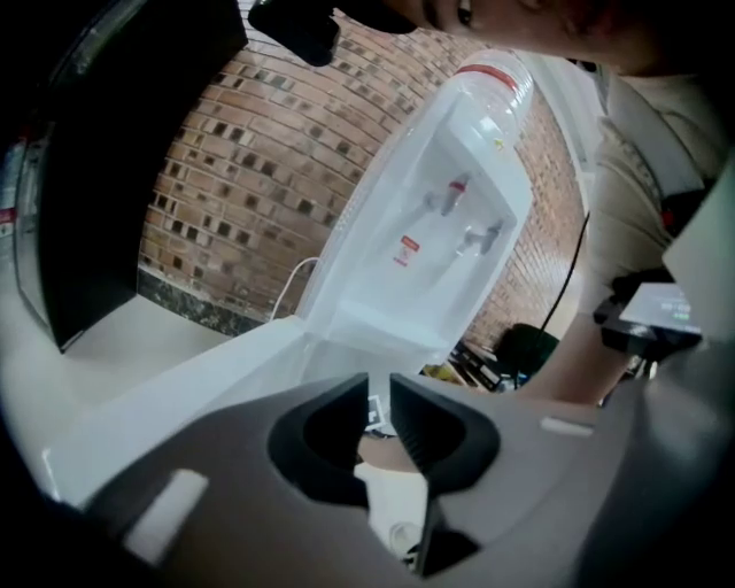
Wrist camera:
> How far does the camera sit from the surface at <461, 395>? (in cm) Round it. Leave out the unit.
6
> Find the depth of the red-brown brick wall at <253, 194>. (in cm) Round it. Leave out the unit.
44
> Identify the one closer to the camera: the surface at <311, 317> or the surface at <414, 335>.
surface at <311, 317>
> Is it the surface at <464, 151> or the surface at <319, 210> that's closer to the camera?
surface at <464, 151>
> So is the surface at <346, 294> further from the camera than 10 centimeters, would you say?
Yep
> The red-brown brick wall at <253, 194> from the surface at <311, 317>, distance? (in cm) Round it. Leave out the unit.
51
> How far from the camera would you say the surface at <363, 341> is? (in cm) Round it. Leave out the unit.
26
